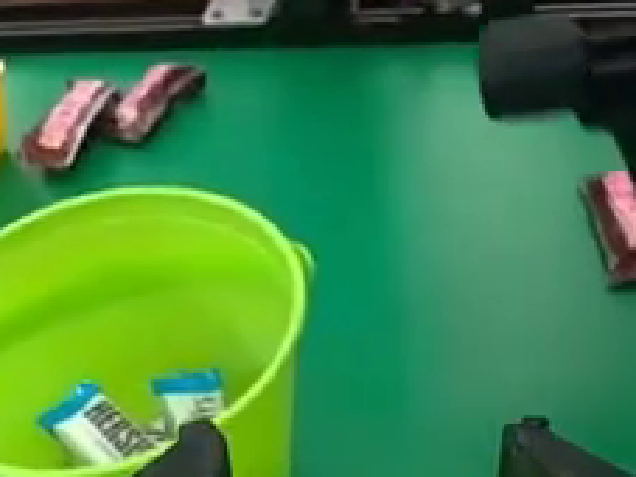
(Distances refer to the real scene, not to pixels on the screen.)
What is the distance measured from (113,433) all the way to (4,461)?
47mm

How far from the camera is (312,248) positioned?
51.8 cm

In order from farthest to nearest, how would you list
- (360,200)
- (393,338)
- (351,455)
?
(360,200), (393,338), (351,455)

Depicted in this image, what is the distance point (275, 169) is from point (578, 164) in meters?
0.184

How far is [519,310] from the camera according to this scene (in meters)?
0.467

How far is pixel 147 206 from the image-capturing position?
381 mm

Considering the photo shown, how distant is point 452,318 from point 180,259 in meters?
0.152

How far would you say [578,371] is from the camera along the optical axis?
43.3cm

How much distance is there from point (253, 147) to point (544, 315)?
0.753 feet

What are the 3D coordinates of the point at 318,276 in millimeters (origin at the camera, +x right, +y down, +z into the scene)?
(-1, 21, 501)

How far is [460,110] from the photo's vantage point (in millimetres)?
609

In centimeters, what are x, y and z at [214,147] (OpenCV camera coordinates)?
(-6.9, -5.9, 60.3)

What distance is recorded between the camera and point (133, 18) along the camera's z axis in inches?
29.31

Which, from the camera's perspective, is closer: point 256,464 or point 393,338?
point 256,464

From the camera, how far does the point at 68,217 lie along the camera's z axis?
14.86 inches

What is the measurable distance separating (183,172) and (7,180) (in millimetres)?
119

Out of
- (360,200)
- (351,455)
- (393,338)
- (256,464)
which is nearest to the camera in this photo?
(256,464)

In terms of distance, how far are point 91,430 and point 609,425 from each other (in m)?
0.230

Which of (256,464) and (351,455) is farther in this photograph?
(351,455)

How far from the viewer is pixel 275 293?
14.02 inches

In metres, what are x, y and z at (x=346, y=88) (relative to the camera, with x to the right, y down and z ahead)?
(0.018, -0.103, 0.643)

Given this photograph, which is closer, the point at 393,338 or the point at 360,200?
the point at 393,338

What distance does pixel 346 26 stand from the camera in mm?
687
